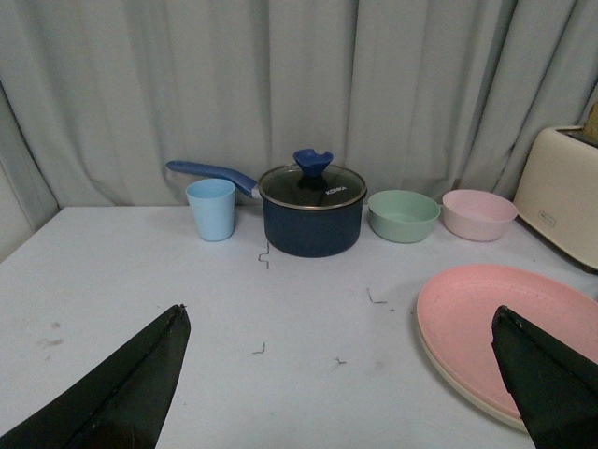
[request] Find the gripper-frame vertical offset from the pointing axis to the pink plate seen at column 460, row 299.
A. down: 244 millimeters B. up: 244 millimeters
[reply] A
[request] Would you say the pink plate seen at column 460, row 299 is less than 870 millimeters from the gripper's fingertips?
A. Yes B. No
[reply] A
